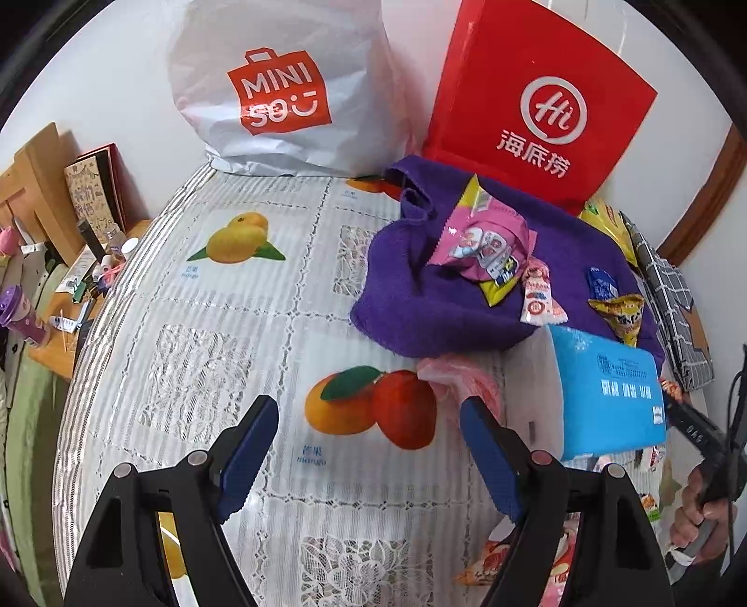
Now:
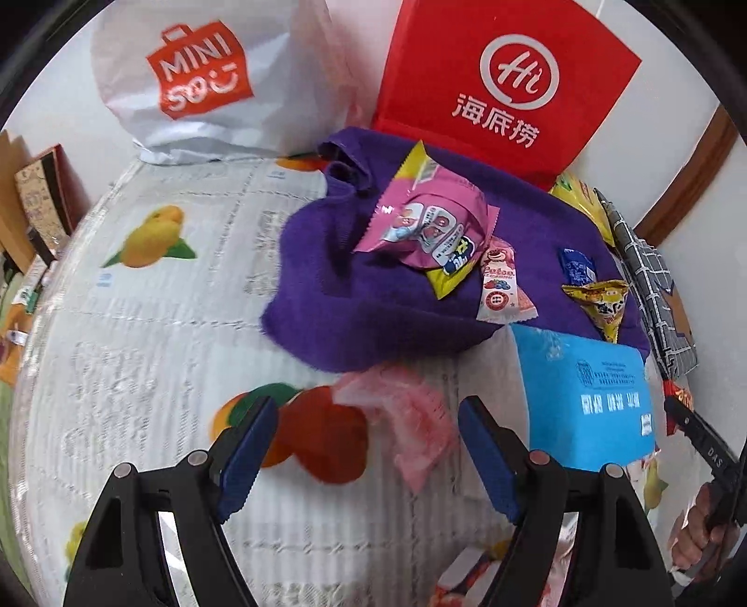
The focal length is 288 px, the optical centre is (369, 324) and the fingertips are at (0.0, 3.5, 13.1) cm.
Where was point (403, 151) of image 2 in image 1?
[462, 182]
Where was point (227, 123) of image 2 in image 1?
[304, 144]
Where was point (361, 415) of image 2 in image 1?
[432, 393]
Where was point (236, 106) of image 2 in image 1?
[315, 129]
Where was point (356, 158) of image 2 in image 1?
[419, 184]
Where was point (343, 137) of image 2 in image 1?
[406, 164]
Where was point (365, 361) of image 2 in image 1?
[435, 351]
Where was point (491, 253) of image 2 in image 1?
[530, 270]
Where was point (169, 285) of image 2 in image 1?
[260, 280]
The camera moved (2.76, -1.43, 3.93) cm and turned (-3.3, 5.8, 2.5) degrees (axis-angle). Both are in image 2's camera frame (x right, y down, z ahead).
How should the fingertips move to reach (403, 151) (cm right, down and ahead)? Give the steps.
Match in image 1: (462, 182)
Lens distortion: too large to triangulate
Estimated depth ≈ 24.2 cm
Right of the camera ≈ 3.4 cm
Down from the camera ≈ -17.0 cm
From the fingertips = (right, down, depth) − fingertips = (3.4, -17.0, 24.2) − (0.0, 3.5, 13.1) = (3.4, -20.5, 11.1) cm
If I closed now, would that point be between the fingertips? no
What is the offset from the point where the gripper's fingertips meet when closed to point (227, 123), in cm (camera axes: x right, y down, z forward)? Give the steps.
Match in image 1: (304, 144)
Lens distortion: too large to triangulate
Estimated depth ≈ 18.2 cm
Right of the camera ≈ -12.4 cm
Down from the camera ≈ -17.6 cm
From the fingertips = (right, down, depth) − fingertips = (-12.4, -17.6, 18.2) − (0.0, 3.5, 13.1) = (-12.4, -21.1, 5.1) cm
If I closed now, would that point be between the fingertips? no
